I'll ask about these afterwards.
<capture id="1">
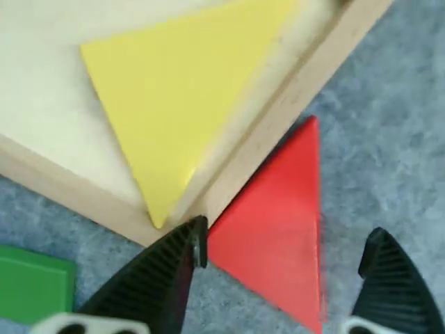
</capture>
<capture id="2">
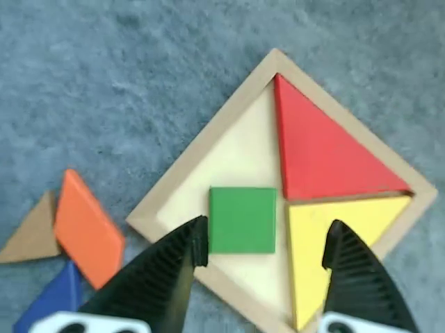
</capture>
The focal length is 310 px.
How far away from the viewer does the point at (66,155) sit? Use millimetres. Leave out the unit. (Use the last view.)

169

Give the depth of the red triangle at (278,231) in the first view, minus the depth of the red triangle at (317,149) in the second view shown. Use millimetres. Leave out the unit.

-55

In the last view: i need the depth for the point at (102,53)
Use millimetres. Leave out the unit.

170

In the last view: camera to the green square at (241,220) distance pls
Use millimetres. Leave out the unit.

163

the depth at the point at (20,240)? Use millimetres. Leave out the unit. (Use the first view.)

126

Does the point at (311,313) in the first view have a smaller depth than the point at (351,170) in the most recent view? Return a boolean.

True

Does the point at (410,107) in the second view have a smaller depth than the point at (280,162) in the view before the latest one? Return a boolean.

False

